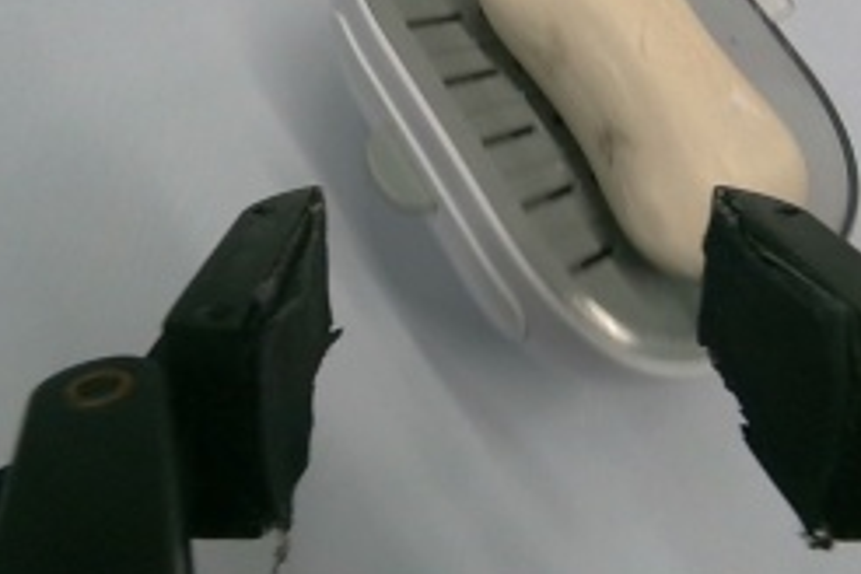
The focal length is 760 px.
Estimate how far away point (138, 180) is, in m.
0.20
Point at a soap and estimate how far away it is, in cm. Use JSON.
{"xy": [631, 82], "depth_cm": 16.5}
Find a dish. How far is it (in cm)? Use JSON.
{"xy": [362, 47], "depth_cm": 16.3}
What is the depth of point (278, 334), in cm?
7.5
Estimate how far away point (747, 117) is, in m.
0.17
